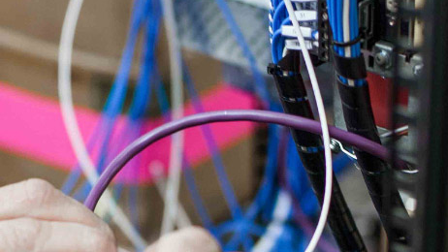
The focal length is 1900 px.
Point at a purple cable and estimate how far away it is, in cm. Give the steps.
Position in the image: (229, 116)
Edge pixels: (105, 168), (390, 148)
Size in pixels = sqrt((390 - 105)^2 + (168 - 148)^2) = 286 px
Actual size ≈ 20.2 cm
Distance from the camera = focal length * actual size / size in pixels = 1900 * 20.2 / 286 = 134.2 cm
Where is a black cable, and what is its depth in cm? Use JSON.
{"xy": [316, 180], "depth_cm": 143.5}
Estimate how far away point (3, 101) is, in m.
2.635
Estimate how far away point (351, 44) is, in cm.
132.4
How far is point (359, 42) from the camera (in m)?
1.327
